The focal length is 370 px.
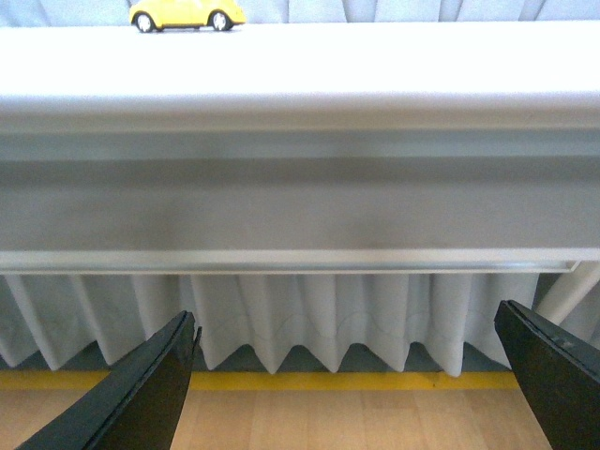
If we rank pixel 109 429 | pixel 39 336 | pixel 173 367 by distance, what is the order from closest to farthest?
pixel 109 429 → pixel 173 367 → pixel 39 336

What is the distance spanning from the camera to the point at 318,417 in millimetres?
758

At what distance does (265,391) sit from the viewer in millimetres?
791

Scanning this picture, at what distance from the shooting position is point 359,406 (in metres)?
0.775

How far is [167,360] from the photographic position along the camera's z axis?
0.082m

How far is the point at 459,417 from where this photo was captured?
746mm

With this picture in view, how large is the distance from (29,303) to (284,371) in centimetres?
55.9

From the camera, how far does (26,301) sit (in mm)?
780

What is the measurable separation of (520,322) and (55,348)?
2.790 feet

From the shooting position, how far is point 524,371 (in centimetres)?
8.9

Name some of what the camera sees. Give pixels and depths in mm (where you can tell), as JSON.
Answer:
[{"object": "yellow beetle toy", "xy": [186, 14], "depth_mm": 432}, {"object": "white counter", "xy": [375, 66]}]

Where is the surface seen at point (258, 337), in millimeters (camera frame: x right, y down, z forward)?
(-86, 221, 758)

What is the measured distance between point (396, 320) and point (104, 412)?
77.5cm

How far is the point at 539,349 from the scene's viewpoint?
0.082 metres

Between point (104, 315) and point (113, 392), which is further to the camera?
point (104, 315)

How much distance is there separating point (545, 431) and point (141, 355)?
0.091 meters

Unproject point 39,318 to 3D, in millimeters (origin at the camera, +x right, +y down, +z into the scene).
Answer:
(-537, 183, 761)

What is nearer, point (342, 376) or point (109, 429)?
point (109, 429)
